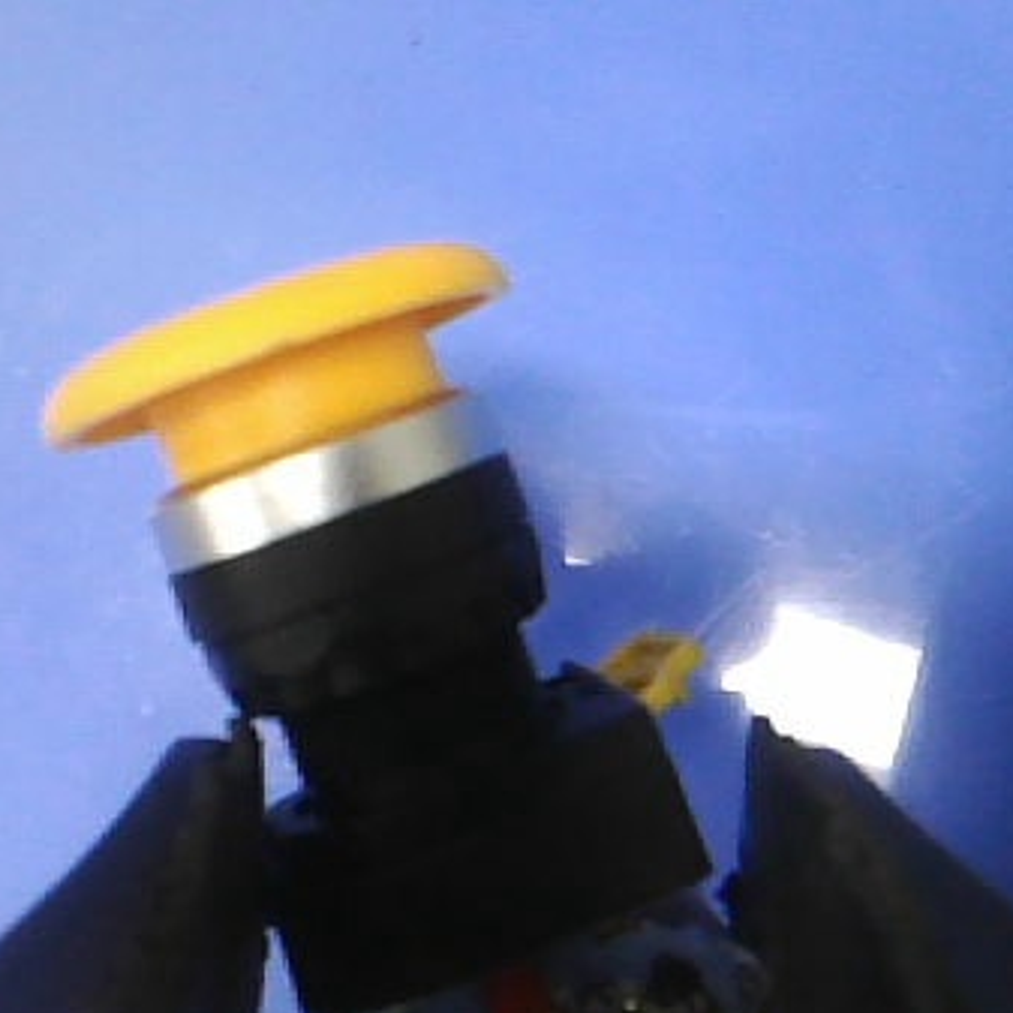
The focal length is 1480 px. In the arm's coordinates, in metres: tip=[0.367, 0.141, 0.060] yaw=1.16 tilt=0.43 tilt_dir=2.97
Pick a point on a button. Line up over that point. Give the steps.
Button: pixel (416, 813)
Where the gripper would land: (499, 935)
Offset right in the picture ≈ -0.005 m
Offset up in the picture ≈ 0.012 m
Picture right, in the arm's axes = (cos(yaw), sin(yaw)) = (cos(1.16), sin(1.16)) = (0.399, 0.917)
Picture up, in the arm's axes = (-sin(yaw), cos(yaw)) = (-0.917, 0.399)
Move = offset right × picture right + offset up × picture up = -0.005 × (0.399, 0.917) + 0.012 × (-0.917, 0.399) = (-0.013, 0.000) m
Goal = tip + move = (0.367, 0.141) + (-0.013, 0.000) = (0.354, 0.141) m
Length of the move = √((-0.013)² + 0.000²) = 0.013 m
Lined up before the move (within 0.02 m)? 0.013 < 0.02, so yes
